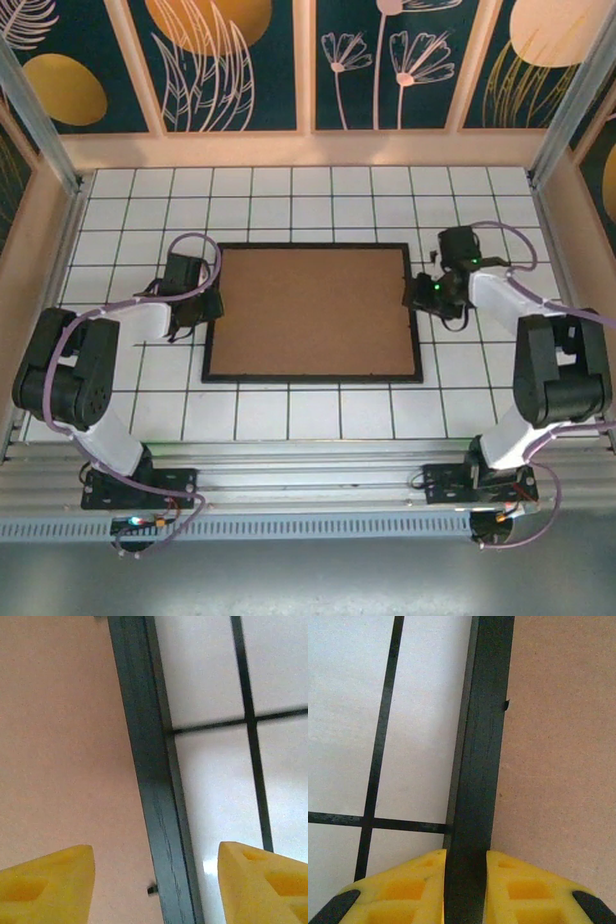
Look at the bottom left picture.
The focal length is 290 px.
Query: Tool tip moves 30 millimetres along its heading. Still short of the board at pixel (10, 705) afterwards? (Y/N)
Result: Y.
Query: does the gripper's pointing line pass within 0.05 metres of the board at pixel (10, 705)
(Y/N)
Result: N.
